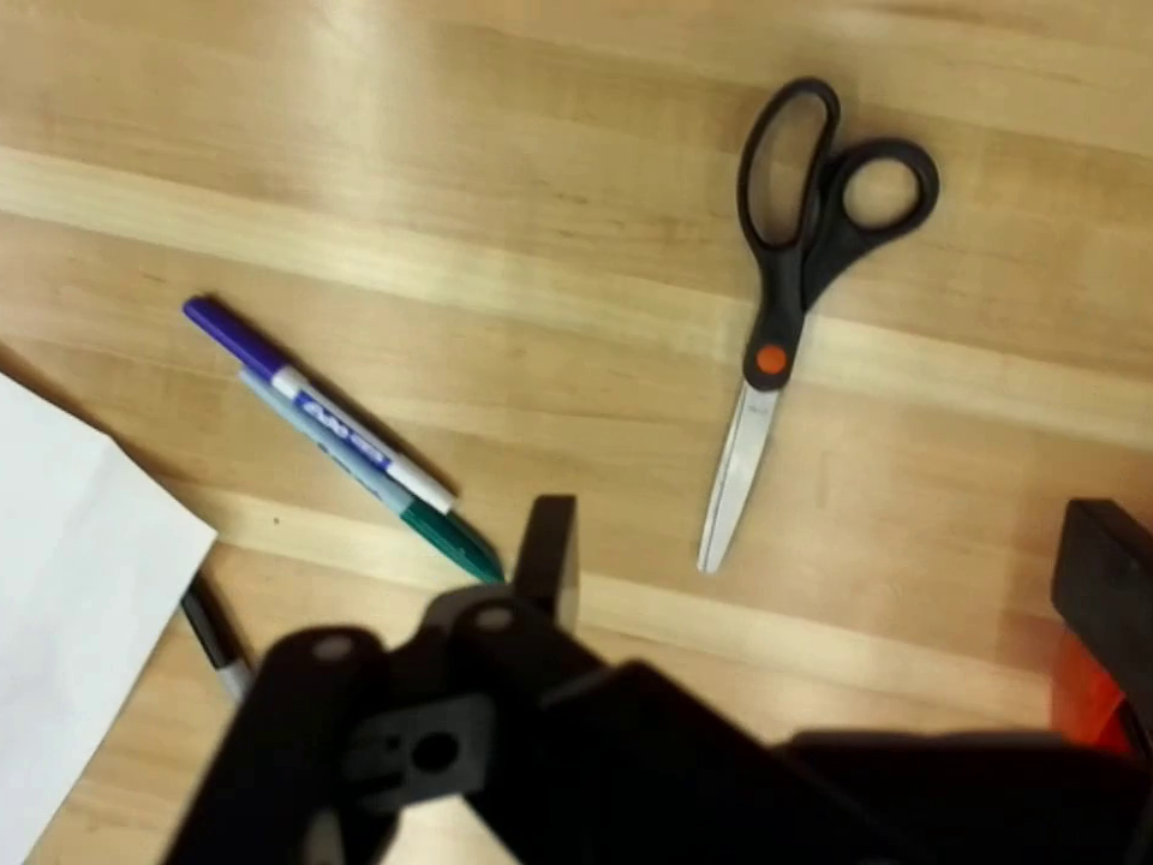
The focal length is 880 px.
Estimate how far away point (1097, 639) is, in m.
0.147
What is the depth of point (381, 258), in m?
0.352
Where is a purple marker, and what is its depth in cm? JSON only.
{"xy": [207, 314], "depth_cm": 36.0}
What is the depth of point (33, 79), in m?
0.346
